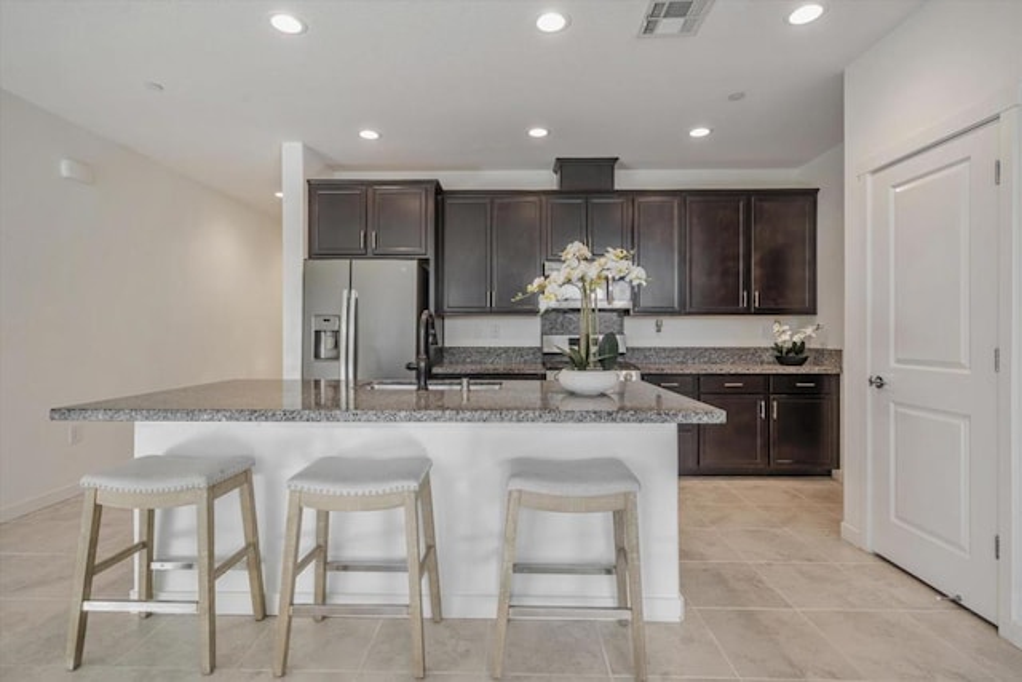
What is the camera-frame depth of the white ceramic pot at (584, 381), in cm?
200.4
